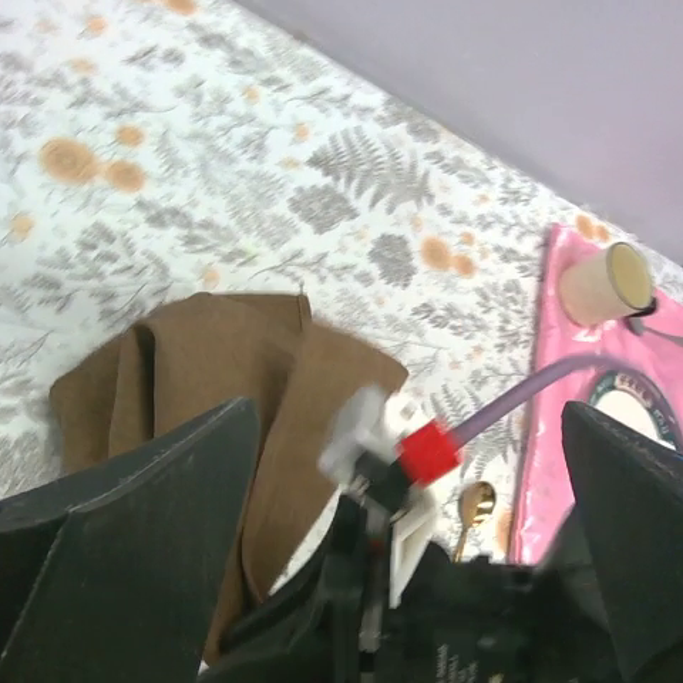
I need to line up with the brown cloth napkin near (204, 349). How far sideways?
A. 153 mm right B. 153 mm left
B
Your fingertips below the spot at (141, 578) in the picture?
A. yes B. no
B
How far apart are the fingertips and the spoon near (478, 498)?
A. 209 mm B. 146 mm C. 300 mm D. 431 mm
D
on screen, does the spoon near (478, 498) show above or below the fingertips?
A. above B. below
B
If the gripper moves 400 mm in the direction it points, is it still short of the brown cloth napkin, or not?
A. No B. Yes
A
